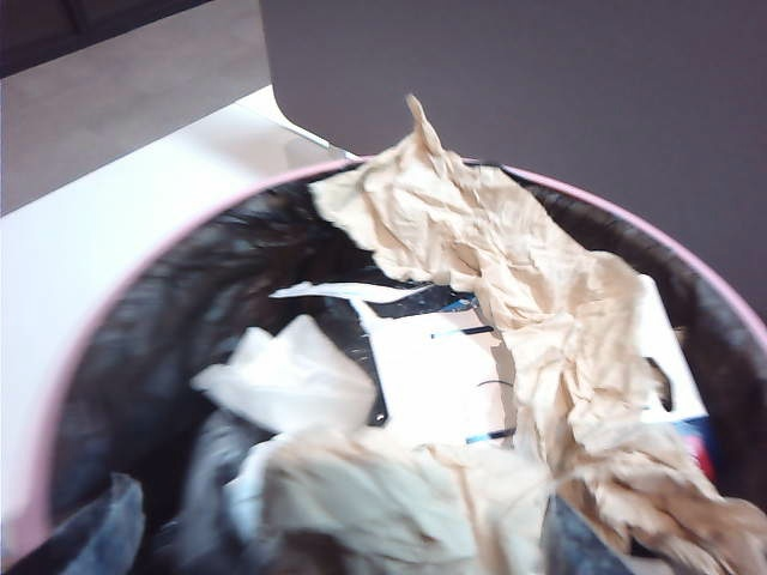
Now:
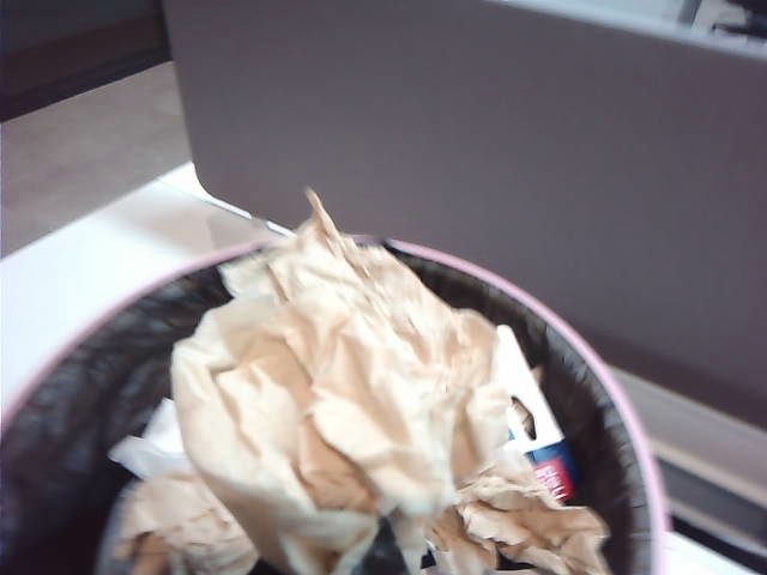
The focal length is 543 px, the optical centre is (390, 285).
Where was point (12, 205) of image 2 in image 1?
[97, 128]
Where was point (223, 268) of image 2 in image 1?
[312, 186]
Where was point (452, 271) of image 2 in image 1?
[579, 204]
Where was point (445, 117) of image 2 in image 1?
[558, 32]
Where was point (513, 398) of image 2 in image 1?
[649, 360]
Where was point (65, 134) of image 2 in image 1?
[147, 59]
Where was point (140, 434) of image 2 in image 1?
[225, 363]
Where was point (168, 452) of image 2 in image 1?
[253, 384]
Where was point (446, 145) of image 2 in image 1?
[556, 66]
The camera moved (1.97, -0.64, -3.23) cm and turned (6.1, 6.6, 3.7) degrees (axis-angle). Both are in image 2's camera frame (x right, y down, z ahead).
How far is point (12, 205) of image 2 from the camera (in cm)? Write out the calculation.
Same point in image 1: (97, 128)
Lens distortion: small
Corrected for the turn = (97, 128) rotated by (-6.1, -6.6, -3.7) degrees = (10, 202)
Parallax in y = 202 - 205 = -3 px, too small to triangulate
Depth by eye ≈ 205.6 cm
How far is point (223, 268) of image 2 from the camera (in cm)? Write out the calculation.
Same point in image 1: (312, 186)
Lens distortion: small
Corrected for the turn = (312, 186) rotated by (-6.1, -6.6, -3.7) degrees = (244, 250)
Parallax in x = 244 - 223 = 21 px
Pixels from centre = 244 - 390 = -146 px
Depth = (focal length * move right - pixels from centre * move ahead) / parallax = (543 * 1.97 - (-146) * (-3.23)) / 21 = (1069.71 - 471.58) / 21 = 598.13 / 21 = 28.5 cm
